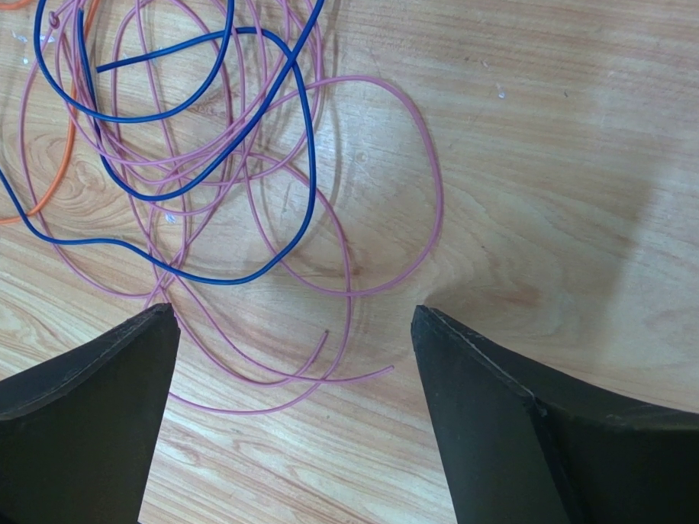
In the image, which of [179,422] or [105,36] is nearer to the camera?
[105,36]

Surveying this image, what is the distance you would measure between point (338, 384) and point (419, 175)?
77 millimetres

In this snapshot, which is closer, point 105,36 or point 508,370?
point 508,370

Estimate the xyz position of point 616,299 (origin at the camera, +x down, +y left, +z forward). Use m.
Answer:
(0.010, -0.070, 0.137)

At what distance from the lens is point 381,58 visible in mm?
136

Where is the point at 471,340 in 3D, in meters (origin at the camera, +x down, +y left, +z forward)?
(0.018, -0.027, 0.114)

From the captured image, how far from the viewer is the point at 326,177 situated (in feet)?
0.496

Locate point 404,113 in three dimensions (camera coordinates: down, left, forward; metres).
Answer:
(-0.041, -0.015, 0.139)

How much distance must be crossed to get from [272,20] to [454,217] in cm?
7.8

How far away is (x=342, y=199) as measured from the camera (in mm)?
152

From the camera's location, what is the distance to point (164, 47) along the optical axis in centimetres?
15.4

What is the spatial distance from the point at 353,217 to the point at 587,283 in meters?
0.067

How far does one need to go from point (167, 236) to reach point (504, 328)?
11.9 centimetres

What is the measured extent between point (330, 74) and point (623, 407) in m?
0.110

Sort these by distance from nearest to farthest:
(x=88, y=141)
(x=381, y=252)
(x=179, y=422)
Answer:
1. (x=381, y=252)
2. (x=88, y=141)
3. (x=179, y=422)

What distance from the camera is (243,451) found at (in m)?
0.196

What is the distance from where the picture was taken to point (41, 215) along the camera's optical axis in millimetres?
192

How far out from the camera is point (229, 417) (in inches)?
7.57

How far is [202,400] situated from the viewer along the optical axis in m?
0.194

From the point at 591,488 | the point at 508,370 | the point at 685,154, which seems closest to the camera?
the point at 591,488

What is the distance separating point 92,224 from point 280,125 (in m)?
0.092

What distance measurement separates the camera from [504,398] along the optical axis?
91 millimetres

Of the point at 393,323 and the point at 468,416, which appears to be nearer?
the point at 468,416
